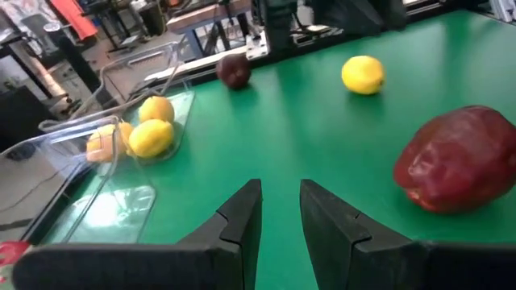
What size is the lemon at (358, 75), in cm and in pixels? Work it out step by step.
Physical size ~ 5.5 cm
Edges: (342, 75), (383, 75)
Size in the image = 383 - 342 = 41 px
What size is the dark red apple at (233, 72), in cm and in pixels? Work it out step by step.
Physical size ~ 6.4 cm
Edges: (233, 54), (233, 89)
Size in the image = 89 - 54 = 35 px
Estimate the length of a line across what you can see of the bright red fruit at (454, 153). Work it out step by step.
Physical size ~ 7.3 cm
Edges: (440, 115), (474, 207)
Size in the image = sqrt((474 - 440)**2 + (207 - 115)**2) = 98 px
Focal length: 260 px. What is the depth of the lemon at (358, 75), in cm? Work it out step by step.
Depth = focal length * physical size / size in the image = 260 * 5.5 / 41 = 34.9 cm
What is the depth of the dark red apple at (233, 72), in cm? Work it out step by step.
Depth = focal length * physical size / size in the image = 260 * 6.4 / 35 = 47.5 cm
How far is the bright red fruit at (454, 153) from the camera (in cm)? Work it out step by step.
Depth = focal length * physical size / size in the image = 260 * 7.3 / 98 = 19.4 cm
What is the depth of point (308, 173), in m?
0.295
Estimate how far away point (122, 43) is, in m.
4.798
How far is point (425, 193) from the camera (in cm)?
19.9
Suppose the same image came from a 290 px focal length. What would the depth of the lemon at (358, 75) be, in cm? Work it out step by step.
Depth = focal length * physical size / size in the image = 290 * 5.5 / 41 = 38.9 cm
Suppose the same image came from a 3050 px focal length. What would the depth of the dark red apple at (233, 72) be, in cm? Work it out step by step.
Depth = focal length * physical size / size in the image = 3050 * 6.4 / 35 = 557.7 cm
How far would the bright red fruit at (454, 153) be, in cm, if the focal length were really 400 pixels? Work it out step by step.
Depth = focal length * physical size / size in the image = 400 * 7.3 / 98 = 29.8 cm
